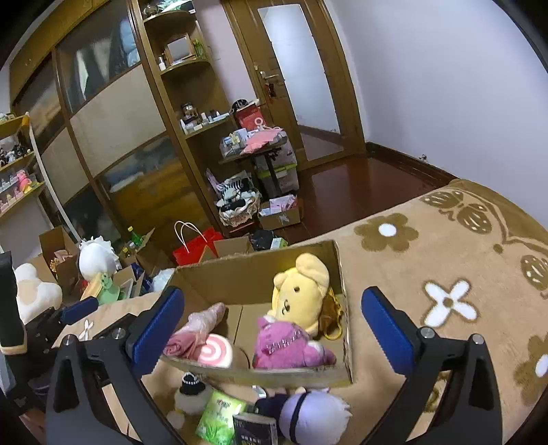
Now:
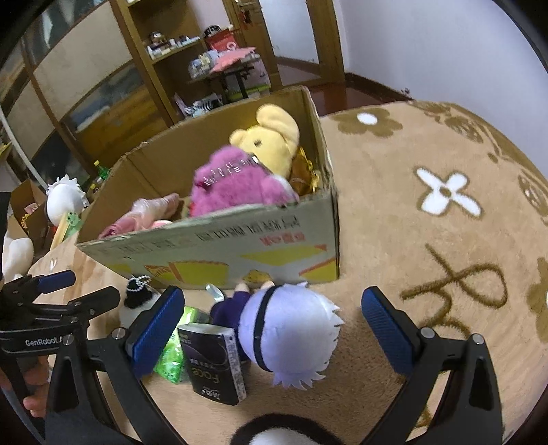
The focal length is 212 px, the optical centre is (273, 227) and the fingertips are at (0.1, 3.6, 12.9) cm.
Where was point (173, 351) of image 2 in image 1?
[226, 429]
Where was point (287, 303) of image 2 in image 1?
[314, 406]
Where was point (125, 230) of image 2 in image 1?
[187, 344]
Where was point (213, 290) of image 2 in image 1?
[258, 389]
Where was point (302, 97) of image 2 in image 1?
[333, 246]
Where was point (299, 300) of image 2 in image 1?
[322, 404]
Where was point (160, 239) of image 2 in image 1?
[231, 370]
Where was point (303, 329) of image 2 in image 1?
[325, 423]
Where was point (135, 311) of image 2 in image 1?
[192, 399]
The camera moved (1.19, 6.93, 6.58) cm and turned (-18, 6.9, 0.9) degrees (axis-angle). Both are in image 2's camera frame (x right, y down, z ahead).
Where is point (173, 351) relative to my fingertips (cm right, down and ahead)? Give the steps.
Match in image 1: (226, 429)
Lens distortion: too large to triangulate
Depth ≈ 14.0 cm
Right of the camera ≈ -8.3 cm
Down from the camera ≈ 10.4 cm
From the fingertips = (right, down, depth) − fingertips = (-8.3, 10.4, 14.0) − (0.1, 3.6, 12.9) = (-8.4, 6.8, 1.1) cm
Between the fingers? no
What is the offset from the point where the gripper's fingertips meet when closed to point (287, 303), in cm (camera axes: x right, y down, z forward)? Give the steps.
Match in image 1: (314, 406)
Lens distortion: too large to triangulate
Depth ≈ 13.5 cm
Right of the camera ≈ 1.0 cm
Down from the camera ≈ 5.1 cm
From the fingertips = (right, down, depth) − fingertips = (1.0, 5.1, 13.5) − (0.1, 3.6, 12.9) = (0.9, 1.5, 0.6) cm
Between the fingers? maybe
